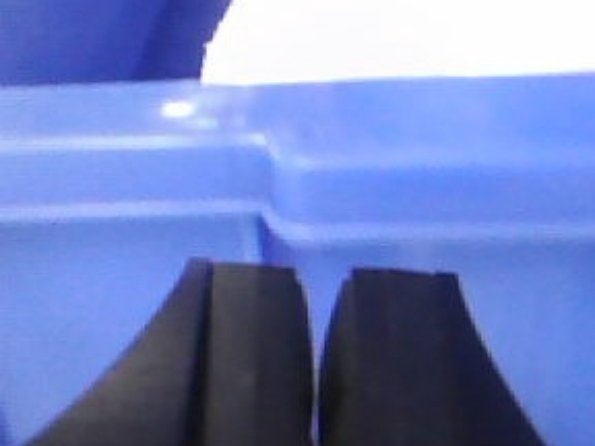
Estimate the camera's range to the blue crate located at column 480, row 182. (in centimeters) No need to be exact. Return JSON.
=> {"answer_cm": 15}
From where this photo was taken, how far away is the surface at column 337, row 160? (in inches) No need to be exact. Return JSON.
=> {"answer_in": 6}
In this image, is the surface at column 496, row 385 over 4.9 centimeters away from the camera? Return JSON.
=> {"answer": true}
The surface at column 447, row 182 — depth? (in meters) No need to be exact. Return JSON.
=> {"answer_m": 0.15}
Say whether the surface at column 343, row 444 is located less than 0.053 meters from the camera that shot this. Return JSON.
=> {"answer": false}
